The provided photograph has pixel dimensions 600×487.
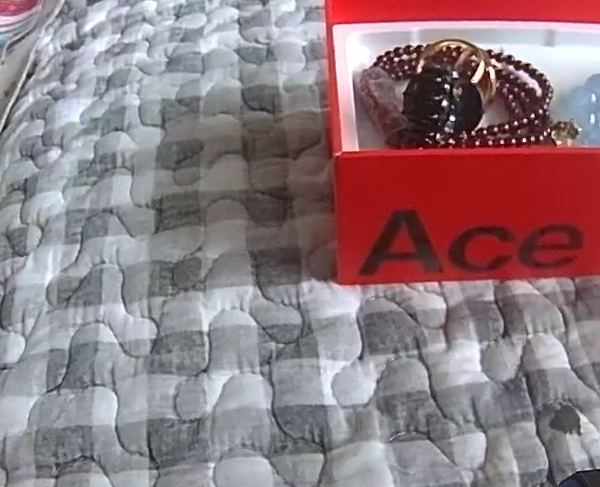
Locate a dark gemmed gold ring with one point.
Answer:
[439, 97]

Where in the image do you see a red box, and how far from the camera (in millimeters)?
(588, 222), 201 millimeters

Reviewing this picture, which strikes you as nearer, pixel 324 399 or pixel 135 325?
pixel 324 399

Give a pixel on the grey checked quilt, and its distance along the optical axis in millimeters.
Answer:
[216,389], 200 millimeters

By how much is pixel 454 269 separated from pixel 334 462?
7.5 cm

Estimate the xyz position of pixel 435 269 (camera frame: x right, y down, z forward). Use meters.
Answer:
(0.044, 0.008, 0.220)

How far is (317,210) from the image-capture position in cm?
24.9

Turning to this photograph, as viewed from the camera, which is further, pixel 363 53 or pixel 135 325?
pixel 363 53

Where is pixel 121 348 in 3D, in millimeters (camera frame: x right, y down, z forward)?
(-56, 33, 211)

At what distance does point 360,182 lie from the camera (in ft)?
0.622

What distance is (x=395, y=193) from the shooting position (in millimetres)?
193

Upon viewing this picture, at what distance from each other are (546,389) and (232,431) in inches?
3.70

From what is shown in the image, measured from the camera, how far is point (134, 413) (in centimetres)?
19.4

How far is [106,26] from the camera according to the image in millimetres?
347

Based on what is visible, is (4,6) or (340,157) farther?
(4,6)

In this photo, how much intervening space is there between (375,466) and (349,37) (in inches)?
5.92

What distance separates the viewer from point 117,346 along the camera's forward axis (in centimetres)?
21.2

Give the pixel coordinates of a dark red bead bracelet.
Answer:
[504,92]

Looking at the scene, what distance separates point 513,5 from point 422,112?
8.4 cm

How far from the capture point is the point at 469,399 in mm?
193

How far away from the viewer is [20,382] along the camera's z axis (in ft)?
0.668
